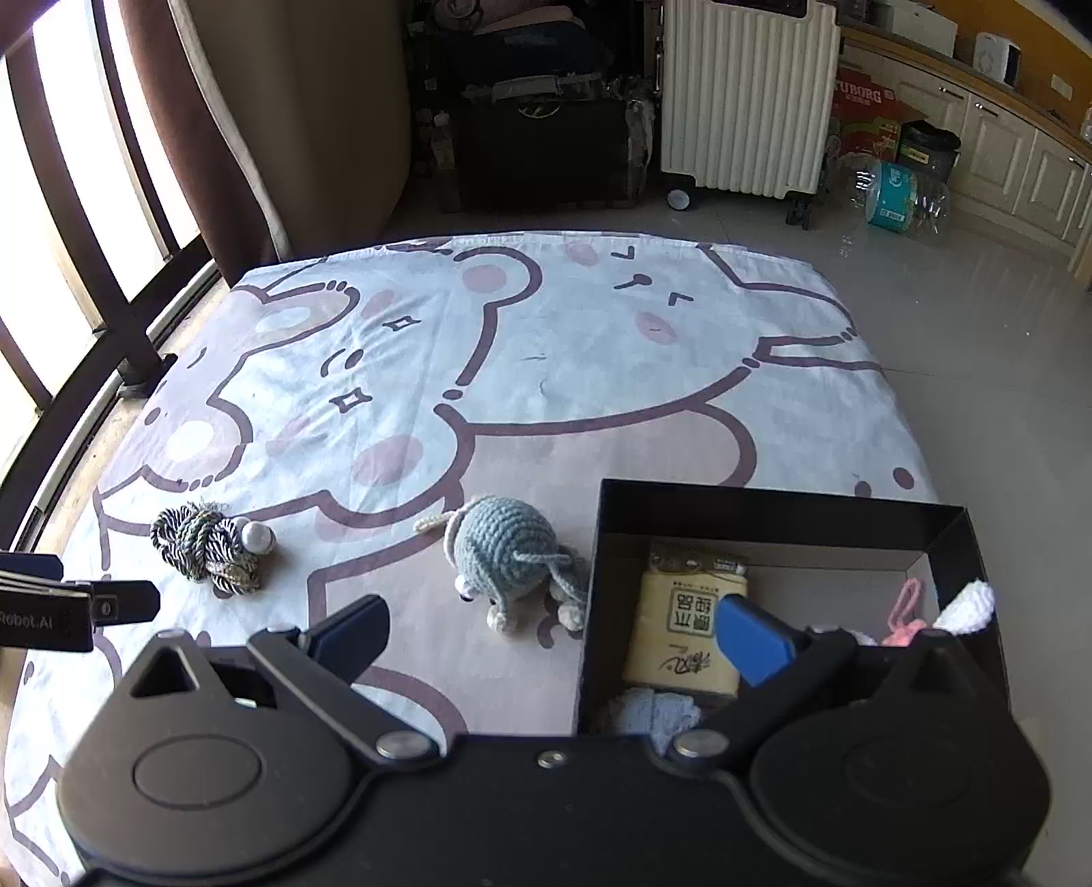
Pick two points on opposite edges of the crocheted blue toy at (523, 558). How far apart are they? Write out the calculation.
True span ≈ 5.4 cm
Edge pixels: (464, 599), (556, 536)
Span in the image = √((556 - 464)² + (599 - 536)²) = 112 px
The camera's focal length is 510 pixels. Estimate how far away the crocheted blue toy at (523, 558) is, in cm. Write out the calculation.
Depth = focal length · true span / span in the image = 510 · 5.4 / 112 = 24.6 cm
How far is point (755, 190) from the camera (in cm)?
87.9
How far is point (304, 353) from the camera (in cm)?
40.8
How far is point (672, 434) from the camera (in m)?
0.323
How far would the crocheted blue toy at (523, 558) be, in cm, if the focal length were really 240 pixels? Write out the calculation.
Depth = focal length · true span / span in the image = 240 · 5.4 / 112 = 11.6 cm
